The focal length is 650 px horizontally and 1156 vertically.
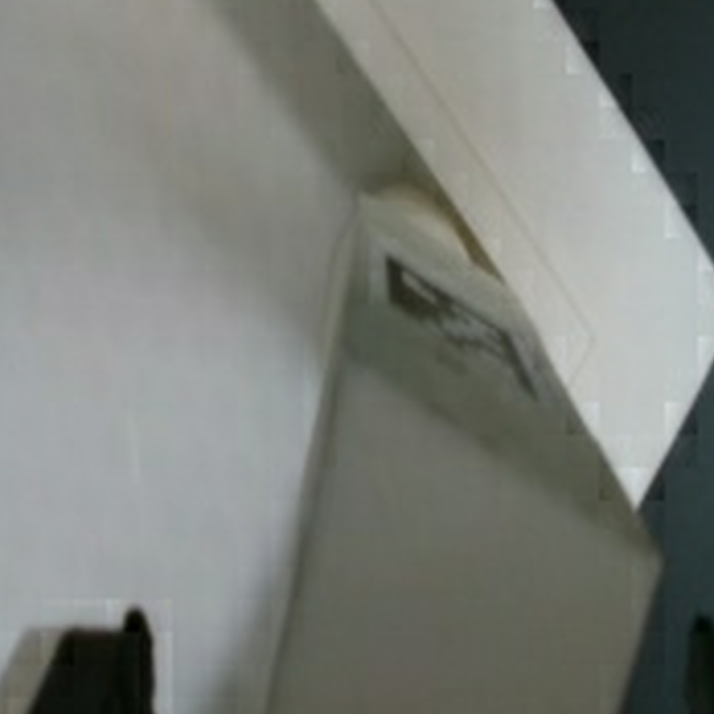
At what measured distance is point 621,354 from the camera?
125 millimetres

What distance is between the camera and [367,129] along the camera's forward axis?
144 mm

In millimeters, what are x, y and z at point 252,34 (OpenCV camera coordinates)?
(-23, -40, 141)

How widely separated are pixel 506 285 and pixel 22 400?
112 millimetres

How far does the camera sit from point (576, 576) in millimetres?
61

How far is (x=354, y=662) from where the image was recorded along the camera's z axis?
0.203 feet

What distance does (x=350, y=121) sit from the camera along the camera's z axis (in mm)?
144

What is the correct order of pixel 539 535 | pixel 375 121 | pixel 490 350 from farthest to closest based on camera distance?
pixel 375 121 → pixel 490 350 → pixel 539 535

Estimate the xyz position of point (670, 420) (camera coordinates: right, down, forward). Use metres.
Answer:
(0.062, 0.007, 0.126)

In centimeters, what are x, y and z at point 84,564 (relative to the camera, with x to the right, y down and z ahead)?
(-6.6, 2.8, 16.1)

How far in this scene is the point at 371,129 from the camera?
0.472ft

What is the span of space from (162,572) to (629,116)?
126mm

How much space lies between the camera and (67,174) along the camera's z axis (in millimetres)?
147

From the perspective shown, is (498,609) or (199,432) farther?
(199,432)

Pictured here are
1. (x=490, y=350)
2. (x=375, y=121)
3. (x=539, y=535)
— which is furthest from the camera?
(x=375, y=121)

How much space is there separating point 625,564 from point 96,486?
131mm

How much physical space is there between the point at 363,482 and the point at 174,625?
11.8 cm

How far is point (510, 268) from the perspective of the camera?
122 mm

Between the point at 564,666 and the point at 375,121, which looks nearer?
the point at 564,666

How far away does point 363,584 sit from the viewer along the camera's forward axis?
6.1 centimetres

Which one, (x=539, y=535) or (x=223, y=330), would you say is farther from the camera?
(x=223, y=330)

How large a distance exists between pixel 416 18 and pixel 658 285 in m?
0.054
